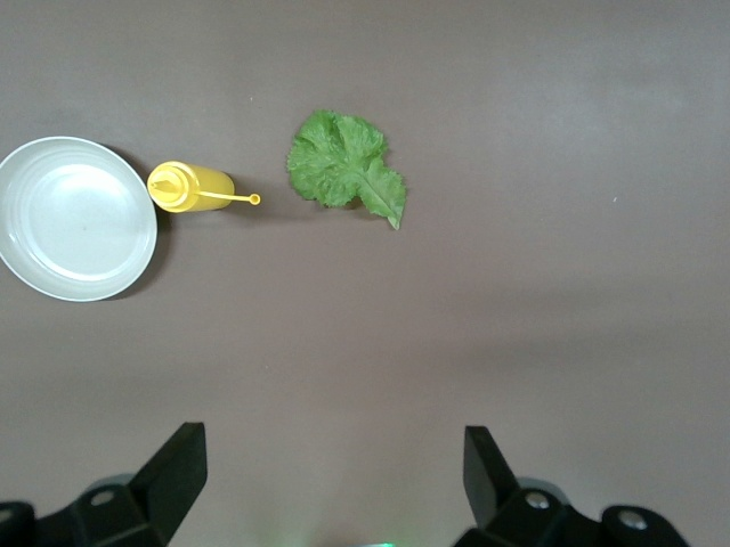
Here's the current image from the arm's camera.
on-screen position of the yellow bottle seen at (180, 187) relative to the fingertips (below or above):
Above.
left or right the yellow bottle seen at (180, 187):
Left.
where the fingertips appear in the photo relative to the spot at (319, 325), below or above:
Below.
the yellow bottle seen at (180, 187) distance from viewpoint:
16 in.
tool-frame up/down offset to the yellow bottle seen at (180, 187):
Up 4 in.
